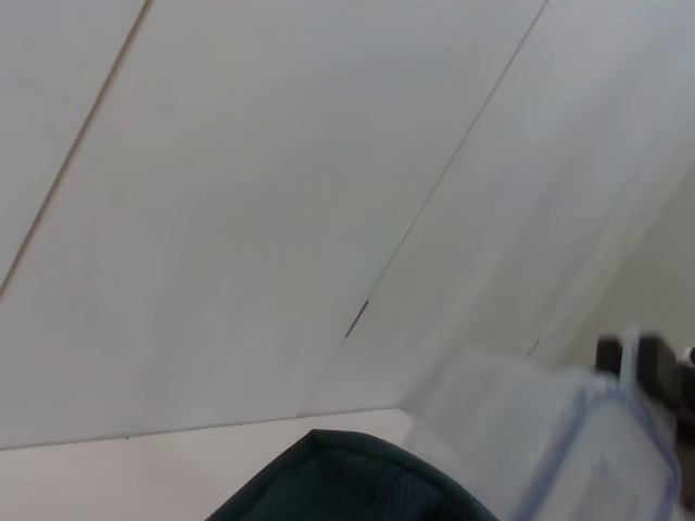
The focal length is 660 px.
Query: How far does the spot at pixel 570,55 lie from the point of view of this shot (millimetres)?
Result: approximately 702mm
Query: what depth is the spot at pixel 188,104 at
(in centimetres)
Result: approximately 36.2cm
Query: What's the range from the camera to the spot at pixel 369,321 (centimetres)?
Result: approximately 67.6cm
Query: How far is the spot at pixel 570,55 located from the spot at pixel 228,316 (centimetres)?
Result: approximately 46.5cm
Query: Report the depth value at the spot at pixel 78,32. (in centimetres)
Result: approximately 29.6cm
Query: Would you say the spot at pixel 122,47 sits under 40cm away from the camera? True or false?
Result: true
